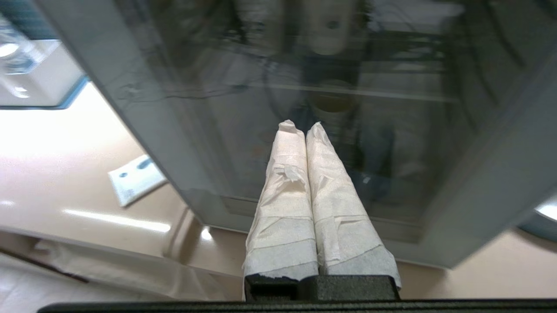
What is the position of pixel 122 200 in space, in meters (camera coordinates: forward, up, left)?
(0.521, -0.081, 0.292)

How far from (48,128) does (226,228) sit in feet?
1.847

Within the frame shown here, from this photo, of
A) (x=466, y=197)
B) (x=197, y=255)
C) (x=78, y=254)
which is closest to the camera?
(x=466, y=197)

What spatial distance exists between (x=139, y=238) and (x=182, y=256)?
0.092 metres

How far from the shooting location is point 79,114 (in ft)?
2.311

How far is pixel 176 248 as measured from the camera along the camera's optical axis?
0.438 metres

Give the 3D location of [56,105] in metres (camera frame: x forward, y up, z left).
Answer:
(0.711, 0.130, 0.567)

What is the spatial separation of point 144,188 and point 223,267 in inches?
8.88

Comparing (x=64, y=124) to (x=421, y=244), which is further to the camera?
(x=64, y=124)

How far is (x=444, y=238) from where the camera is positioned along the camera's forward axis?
0.317m

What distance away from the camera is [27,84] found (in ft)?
2.116

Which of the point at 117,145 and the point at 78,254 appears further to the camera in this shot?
the point at 78,254

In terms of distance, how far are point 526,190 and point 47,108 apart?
0.936m

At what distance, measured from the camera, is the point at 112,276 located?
92.7cm

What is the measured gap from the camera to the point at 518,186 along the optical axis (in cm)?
21.1

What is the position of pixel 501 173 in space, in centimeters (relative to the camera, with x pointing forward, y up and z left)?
(21.1, -1.3, -16.9)

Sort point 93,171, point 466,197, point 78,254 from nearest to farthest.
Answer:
point 466,197 → point 93,171 → point 78,254

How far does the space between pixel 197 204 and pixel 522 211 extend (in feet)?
1.184

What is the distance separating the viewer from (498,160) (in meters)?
0.204

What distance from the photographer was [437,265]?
375 millimetres

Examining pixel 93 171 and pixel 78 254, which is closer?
pixel 93 171

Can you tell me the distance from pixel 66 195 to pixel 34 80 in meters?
0.318

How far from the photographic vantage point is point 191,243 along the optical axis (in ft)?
1.508
